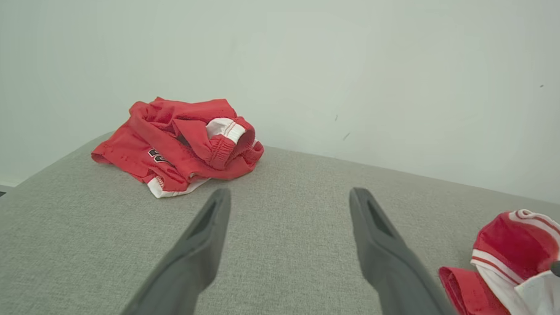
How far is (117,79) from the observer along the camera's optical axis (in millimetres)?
606

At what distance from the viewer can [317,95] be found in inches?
24.03

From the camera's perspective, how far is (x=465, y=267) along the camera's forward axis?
0.298 m

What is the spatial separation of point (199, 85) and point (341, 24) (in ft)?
0.960

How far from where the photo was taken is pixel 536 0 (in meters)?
0.541

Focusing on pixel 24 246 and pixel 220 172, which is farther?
pixel 220 172

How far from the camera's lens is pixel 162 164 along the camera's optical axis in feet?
1.122

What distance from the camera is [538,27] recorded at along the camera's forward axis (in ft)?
1.826

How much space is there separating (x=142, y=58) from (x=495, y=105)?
711 mm

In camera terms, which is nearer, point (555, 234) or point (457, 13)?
point (555, 234)

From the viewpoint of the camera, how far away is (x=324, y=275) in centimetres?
26.1

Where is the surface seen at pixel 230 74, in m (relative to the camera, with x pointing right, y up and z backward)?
(-0.095, 0.159, -0.600)

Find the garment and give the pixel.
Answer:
(509,242)

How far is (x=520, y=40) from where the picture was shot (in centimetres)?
56.6

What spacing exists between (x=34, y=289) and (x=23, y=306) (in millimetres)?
14

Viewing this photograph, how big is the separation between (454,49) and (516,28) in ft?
0.390

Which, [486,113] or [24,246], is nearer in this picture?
[24,246]

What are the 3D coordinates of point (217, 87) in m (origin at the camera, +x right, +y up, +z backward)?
(-0.123, 0.137, -0.609)
